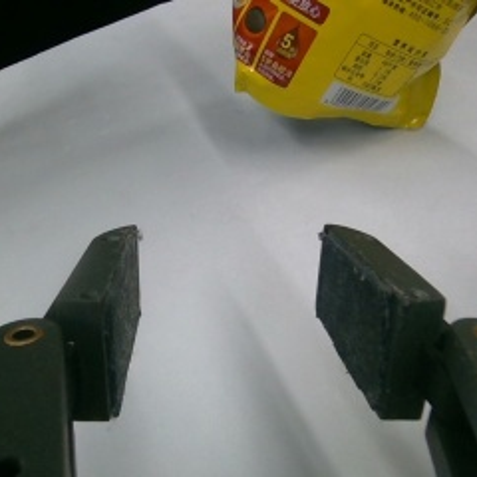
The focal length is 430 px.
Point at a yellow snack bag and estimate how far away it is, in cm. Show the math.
Pixel: (338, 56)
Edge pixels: (237, 64), (438, 64)
Apparent span = 438 - 237 = 201 px
Actual span: about 8.5 cm
Depth = focal length * actual span / apparent span = 430 * 8.5 / 201 = 18.2 cm
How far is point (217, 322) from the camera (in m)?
0.169
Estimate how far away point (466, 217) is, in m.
0.173
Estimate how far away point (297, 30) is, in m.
0.167
